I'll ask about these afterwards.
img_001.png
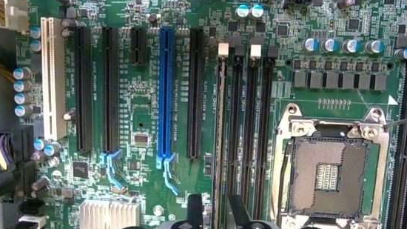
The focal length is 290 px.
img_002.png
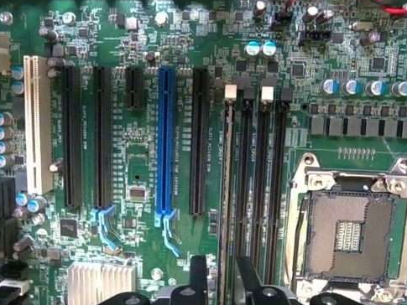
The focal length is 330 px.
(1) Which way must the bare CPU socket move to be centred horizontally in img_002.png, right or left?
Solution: Left.
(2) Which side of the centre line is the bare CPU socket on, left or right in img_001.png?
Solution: Right.
